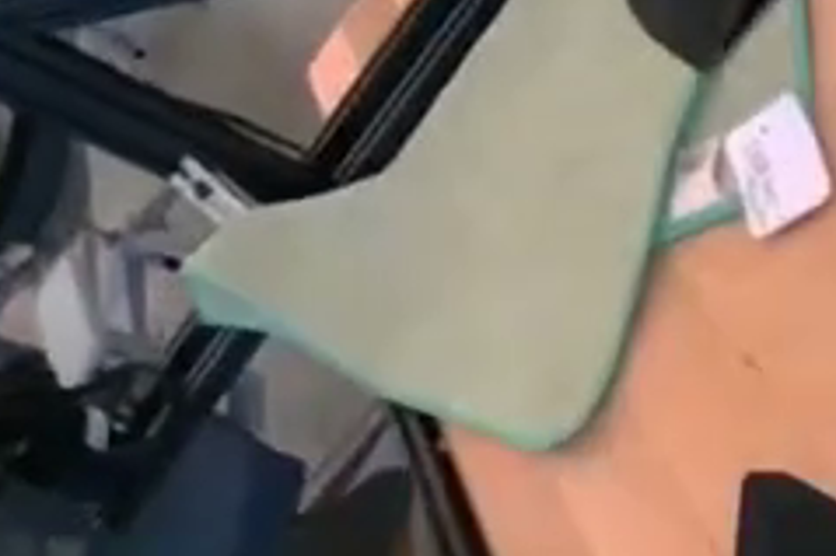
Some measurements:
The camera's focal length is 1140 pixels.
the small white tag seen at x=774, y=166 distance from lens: 436 mm.
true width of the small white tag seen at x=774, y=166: 37 mm.
